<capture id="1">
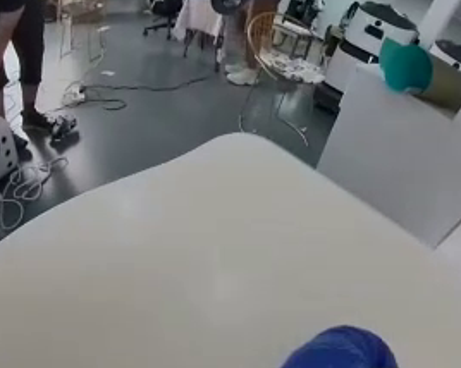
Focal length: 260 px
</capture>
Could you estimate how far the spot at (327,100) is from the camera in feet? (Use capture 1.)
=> 7.5
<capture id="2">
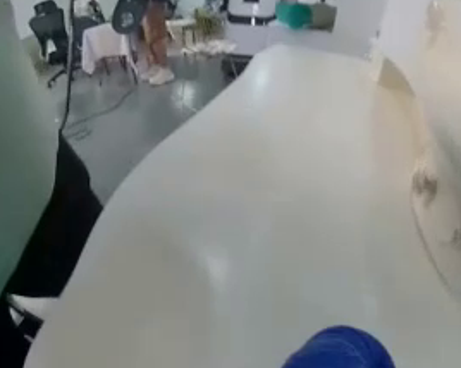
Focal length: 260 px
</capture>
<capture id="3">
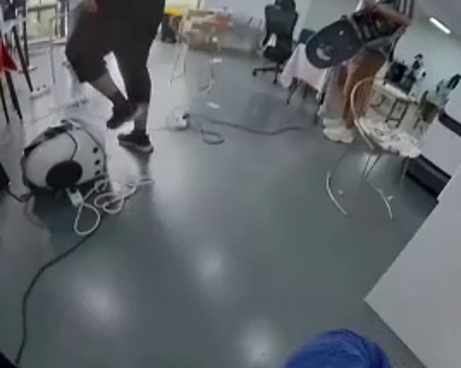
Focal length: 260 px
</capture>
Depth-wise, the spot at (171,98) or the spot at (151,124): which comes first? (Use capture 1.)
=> spot at (151,124)
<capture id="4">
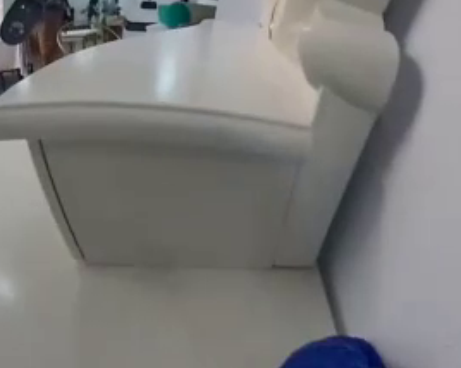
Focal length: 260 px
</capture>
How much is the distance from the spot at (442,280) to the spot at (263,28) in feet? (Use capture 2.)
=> 10.5
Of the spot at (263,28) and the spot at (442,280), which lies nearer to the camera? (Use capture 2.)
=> spot at (442,280)
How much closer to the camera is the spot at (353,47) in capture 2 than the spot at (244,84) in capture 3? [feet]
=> 6.1
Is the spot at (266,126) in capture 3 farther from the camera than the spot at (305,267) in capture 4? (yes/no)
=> Yes
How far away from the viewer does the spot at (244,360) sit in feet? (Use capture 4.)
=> 0.3
